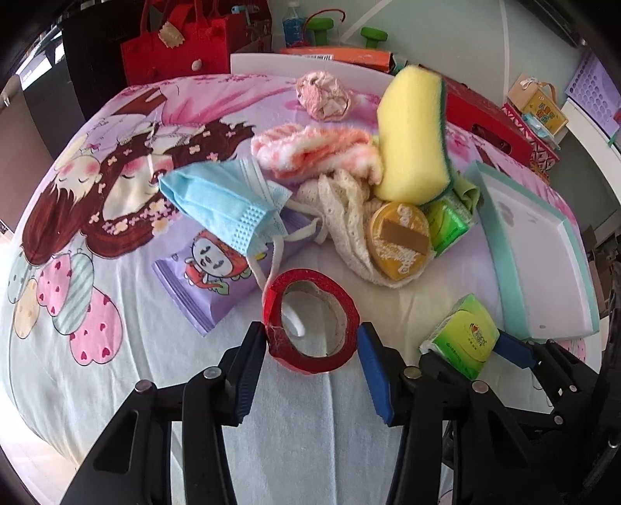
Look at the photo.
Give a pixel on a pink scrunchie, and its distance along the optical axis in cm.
(x=321, y=94), 23 centimeters
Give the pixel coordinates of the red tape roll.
(x=310, y=320)
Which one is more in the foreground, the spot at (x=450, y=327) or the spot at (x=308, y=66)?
the spot at (x=450, y=327)
